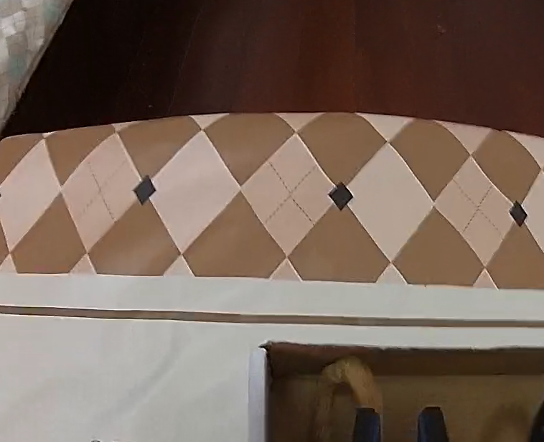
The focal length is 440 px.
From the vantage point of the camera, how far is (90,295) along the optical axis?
239 millimetres

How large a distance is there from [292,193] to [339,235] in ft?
0.127

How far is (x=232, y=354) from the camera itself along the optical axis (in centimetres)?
22.5

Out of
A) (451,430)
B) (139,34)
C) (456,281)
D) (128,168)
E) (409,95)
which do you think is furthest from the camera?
(139,34)

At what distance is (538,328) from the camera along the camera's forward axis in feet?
0.752

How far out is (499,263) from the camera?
247 millimetres

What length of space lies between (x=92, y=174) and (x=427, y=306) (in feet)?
0.736

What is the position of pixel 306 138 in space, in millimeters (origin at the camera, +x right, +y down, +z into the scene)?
(20, -53, 281)

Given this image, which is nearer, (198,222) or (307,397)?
(307,397)

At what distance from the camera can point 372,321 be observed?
232 millimetres

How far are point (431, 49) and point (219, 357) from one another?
0.967 m

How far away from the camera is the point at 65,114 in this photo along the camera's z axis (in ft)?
2.843

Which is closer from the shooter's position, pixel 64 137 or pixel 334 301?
pixel 334 301

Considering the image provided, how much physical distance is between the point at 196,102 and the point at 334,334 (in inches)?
28.87

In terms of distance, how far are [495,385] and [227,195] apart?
0.633 feet

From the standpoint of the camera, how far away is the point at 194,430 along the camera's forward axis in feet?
0.683

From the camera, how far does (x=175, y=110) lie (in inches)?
33.85

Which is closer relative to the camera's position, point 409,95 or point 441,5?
point 409,95

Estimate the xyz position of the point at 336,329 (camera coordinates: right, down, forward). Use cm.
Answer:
(3.4, 5.8, 23.0)

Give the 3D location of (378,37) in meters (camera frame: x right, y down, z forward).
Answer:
(0.223, -0.443, 0.966)

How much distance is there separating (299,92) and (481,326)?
0.730 metres

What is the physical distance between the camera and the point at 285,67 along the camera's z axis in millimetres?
910

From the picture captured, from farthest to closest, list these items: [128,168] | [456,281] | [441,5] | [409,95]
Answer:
[441,5] → [409,95] → [128,168] → [456,281]
